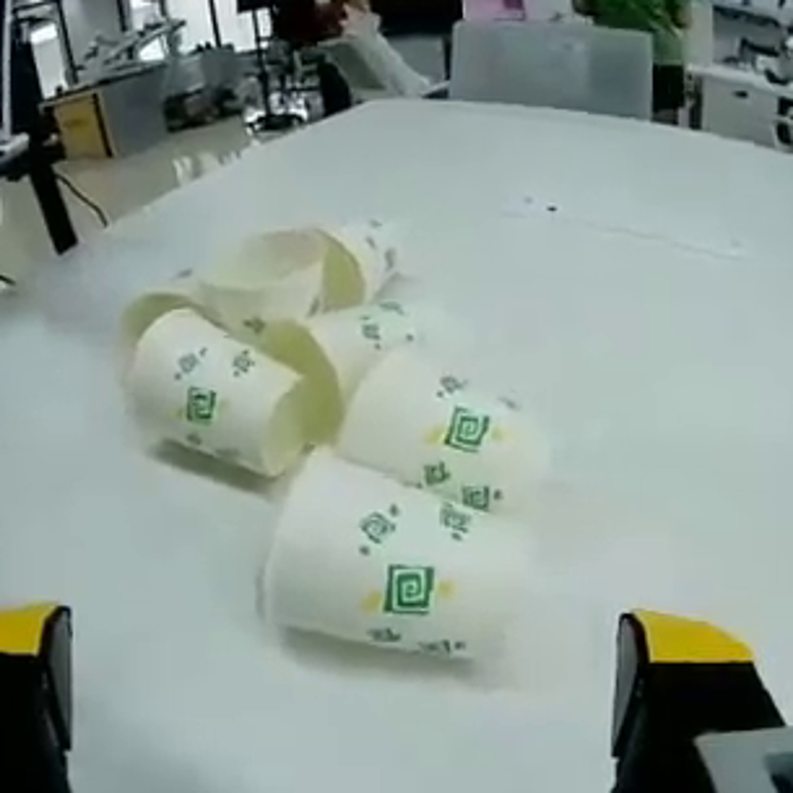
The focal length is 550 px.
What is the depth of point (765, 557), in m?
0.185
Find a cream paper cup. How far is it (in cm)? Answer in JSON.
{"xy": [341, 347], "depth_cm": 26.0}
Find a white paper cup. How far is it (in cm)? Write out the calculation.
Pixel: (456, 440)
Edge pixels: (356, 390), (540, 482)
Apparent size = √((540 − 356)² + (482 − 390)²) = 206 px
Physical size ≈ 8.5 cm
Depth = focal length × physical size ÷ apparent size = 550 × 8.5 ÷ 206 = 22.7 cm
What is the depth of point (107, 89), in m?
3.817
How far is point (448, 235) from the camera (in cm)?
49.4
